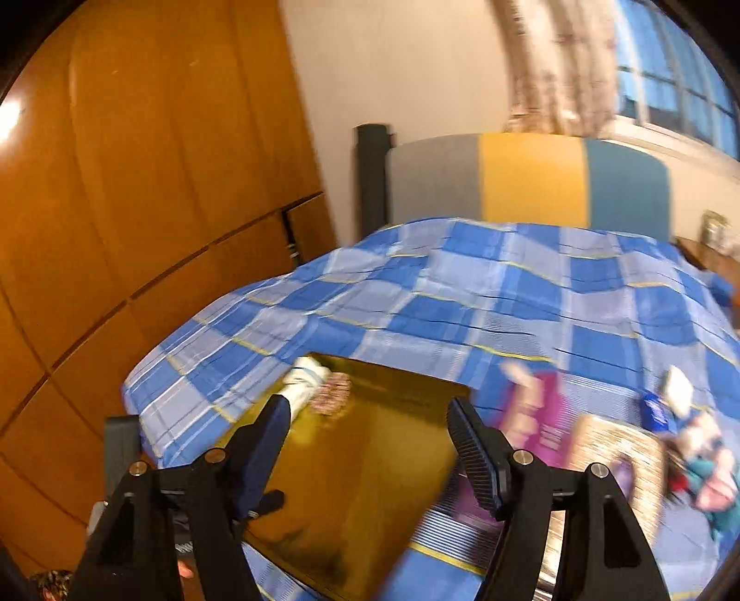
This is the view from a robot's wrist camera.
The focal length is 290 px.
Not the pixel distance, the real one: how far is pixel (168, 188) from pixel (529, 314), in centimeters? Approx. 112.3 centimeters
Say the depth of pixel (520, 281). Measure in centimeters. Approx. 57.2 centimeters
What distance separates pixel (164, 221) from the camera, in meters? Approx. 0.742 meters
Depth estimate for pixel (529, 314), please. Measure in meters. Approx. 0.502 meters
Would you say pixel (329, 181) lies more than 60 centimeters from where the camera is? Yes
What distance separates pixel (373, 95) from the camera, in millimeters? Approx. 1009 millimeters
